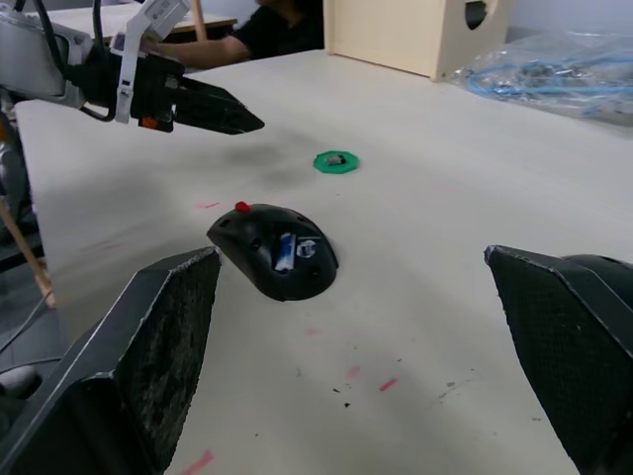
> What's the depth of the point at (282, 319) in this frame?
23.4cm or so.
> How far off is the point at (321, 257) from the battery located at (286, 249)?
They're about 2.4cm apart.
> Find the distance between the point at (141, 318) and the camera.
The point at (141, 318) sits about 6.2cm away.
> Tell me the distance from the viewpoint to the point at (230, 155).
Roughly 43.2cm from the viewpoint.
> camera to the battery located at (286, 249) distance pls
Approximately 25.5cm.
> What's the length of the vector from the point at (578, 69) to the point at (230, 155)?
Looks like 50.0cm.
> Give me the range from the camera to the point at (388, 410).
About 18.3cm from the camera.
